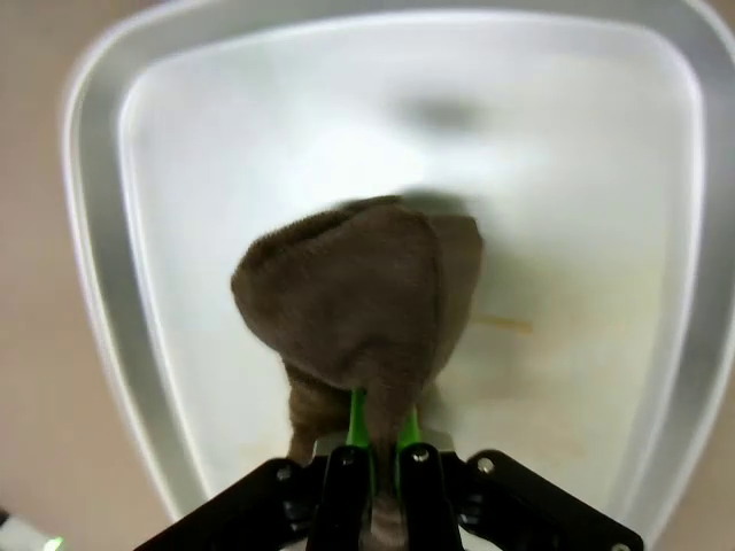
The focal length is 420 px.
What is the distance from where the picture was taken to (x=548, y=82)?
5.55 inches

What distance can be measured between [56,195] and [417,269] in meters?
0.215

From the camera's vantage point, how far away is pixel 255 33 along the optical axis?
0.480 feet

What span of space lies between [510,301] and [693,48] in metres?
0.140

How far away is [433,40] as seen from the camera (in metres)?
0.143

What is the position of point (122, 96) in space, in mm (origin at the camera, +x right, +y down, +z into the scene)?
(-114, -87, 158)

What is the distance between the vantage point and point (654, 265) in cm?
15.5

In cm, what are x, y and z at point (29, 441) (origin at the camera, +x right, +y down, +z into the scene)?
(-31.7, 14.6, 27.9)

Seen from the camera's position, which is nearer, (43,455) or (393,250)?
(393,250)

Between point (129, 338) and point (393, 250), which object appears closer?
point (393, 250)

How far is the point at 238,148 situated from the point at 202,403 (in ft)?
0.443

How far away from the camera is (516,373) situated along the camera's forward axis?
179 mm

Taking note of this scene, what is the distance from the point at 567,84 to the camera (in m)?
0.140

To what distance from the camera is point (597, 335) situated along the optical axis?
0.550 ft

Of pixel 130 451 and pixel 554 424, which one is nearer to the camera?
pixel 554 424

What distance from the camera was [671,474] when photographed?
171mm

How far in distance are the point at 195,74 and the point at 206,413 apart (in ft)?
0.569

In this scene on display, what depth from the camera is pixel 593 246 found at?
158mm

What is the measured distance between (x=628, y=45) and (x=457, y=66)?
0.076 m

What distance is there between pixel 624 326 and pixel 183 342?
0.214 metres

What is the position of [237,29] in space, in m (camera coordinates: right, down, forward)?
(-0.053, -0.104, 0.142)

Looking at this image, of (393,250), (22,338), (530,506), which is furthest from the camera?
(22,338)

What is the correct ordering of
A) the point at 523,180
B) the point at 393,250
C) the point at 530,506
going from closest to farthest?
the point at 530,506 → the point at 393,250 → the point at 523,180
